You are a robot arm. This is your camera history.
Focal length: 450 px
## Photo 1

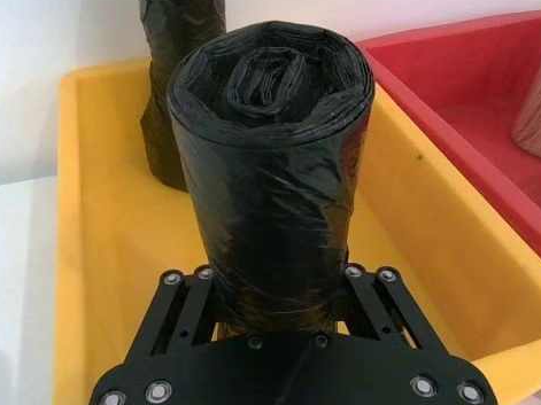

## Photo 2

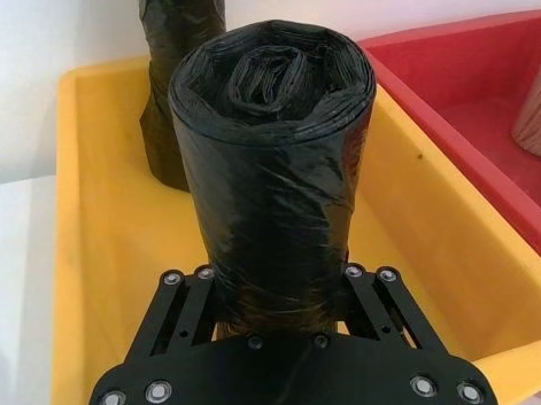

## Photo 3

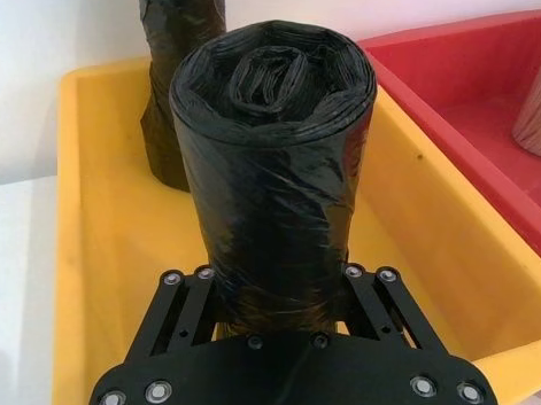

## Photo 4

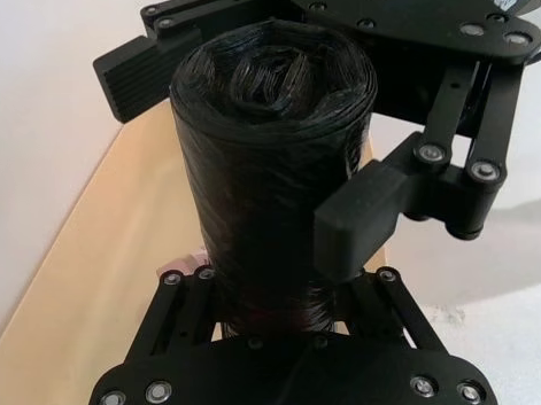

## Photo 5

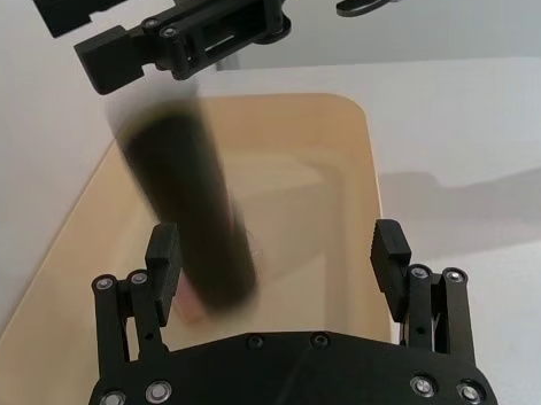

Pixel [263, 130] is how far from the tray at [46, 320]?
0.286m

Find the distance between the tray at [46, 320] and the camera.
0.330m

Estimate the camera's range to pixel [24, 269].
0.340m

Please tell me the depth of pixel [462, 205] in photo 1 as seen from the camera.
0.204m

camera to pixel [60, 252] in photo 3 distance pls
0.172m

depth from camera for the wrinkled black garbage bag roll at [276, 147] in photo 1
0.087m

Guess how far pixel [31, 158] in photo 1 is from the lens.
0.307m

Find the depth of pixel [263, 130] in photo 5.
0.499m

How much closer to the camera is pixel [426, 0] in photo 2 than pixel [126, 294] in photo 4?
0.059m

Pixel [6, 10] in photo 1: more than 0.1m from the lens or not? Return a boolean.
true

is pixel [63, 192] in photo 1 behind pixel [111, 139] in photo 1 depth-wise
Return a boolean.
false

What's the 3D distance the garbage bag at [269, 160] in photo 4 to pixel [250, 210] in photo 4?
0.018m

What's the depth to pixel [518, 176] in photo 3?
0.320m

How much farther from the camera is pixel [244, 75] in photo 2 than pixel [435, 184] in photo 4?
0.022m

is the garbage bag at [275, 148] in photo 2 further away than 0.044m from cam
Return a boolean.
true

